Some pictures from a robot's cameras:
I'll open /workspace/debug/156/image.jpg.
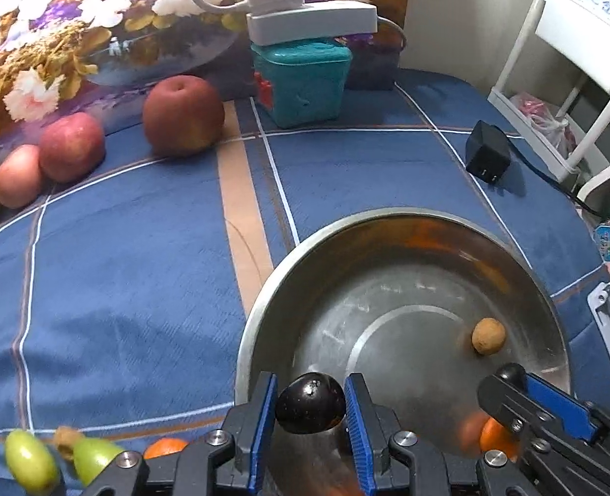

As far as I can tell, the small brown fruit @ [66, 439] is 11.1 centimeters from the camera.
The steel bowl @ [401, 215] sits 19.3 centimeters from the camera.
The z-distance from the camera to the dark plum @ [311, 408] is 9.8 centimeters.
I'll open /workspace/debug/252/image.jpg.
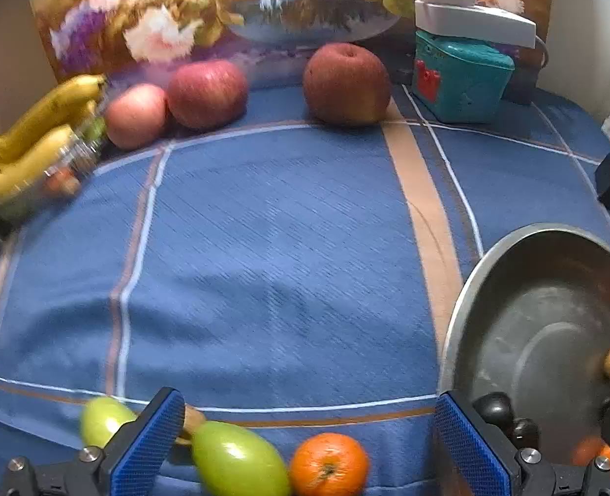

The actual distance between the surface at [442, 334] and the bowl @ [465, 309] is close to 2.9 centimeters.
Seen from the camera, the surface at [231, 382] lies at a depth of 14.5 centimeters.
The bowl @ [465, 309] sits 12.6 centimeters from the camera.
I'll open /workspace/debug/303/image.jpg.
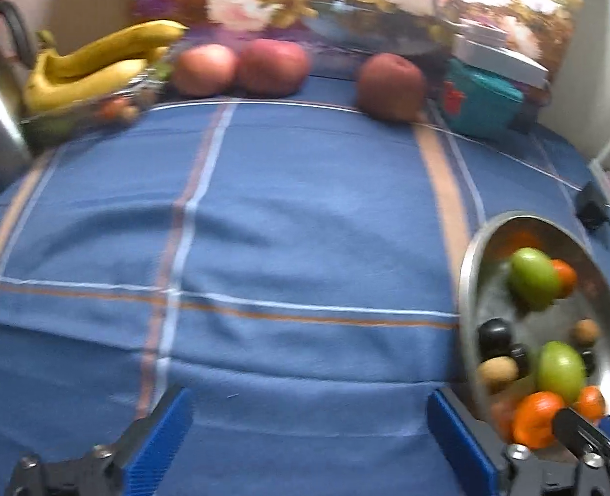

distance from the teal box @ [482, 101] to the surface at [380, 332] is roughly 28.3 centimeters
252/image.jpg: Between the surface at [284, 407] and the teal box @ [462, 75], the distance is 28.2 centimeters.
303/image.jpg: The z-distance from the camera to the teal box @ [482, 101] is 26.7 centimeters.
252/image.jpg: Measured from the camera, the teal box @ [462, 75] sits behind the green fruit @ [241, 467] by 10.6 centimeters.
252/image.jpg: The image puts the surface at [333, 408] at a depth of 13.4 centimeters.
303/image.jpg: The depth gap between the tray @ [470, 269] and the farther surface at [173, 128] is 9.7 centimeters.
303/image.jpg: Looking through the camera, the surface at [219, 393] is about 14.6 centimeters away.
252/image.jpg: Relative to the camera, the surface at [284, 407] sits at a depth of 13.7 centimeters.
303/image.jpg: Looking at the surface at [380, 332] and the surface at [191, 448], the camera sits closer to the surface at [191, 448].
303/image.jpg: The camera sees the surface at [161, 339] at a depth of 15.9 centimeters.
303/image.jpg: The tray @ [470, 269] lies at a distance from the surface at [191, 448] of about 19.4 centimeters.
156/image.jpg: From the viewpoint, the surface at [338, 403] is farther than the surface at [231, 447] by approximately 3.4 centimeters.
